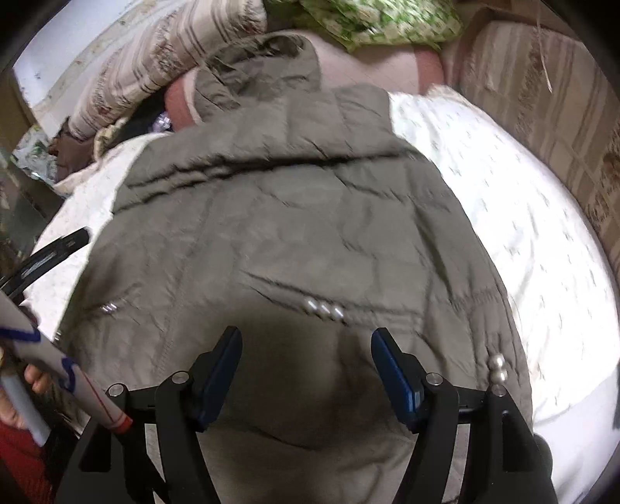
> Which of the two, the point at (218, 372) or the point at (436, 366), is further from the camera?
point at (436, 366)
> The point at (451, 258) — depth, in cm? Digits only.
14.4
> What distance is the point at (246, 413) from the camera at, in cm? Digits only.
12.4
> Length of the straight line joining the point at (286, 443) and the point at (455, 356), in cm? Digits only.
11.2
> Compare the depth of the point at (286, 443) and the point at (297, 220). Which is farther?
point at (297, 220)
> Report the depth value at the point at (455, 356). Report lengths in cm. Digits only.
11.4
